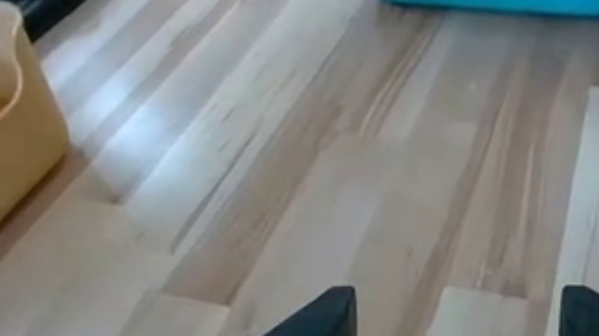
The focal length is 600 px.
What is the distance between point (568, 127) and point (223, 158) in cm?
18.5

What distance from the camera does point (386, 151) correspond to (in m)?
0.310

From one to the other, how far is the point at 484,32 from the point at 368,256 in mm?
184

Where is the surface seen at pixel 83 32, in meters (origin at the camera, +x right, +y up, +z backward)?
(-0.161, 0.102, -0.500)

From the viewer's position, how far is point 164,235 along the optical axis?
0.308 meters

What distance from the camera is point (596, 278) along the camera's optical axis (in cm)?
22.1

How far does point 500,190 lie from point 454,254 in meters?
0.043

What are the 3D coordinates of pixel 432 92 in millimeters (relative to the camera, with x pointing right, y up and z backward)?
(76, 43, -337)

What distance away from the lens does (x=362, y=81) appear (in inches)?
14.21

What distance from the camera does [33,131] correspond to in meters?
0.350

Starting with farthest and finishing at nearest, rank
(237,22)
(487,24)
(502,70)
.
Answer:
(237,22) → (487,24) → (502,70)

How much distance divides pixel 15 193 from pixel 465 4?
285 mm

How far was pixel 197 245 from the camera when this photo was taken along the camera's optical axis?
297mm

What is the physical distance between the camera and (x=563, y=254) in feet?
0.768

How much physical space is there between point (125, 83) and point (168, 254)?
16.8 cm

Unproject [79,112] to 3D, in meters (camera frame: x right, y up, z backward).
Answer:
(-0.136, 0.034, -0.412)

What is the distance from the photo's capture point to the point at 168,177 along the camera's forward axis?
1.120 ft

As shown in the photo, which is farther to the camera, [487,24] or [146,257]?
[487,24]

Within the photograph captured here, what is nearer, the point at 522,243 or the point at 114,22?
the point at 522,243

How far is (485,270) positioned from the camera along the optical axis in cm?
23.9

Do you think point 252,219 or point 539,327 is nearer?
point 539,327

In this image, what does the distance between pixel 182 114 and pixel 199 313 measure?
152mm

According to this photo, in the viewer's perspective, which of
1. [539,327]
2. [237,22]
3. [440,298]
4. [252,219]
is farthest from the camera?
[237,22]
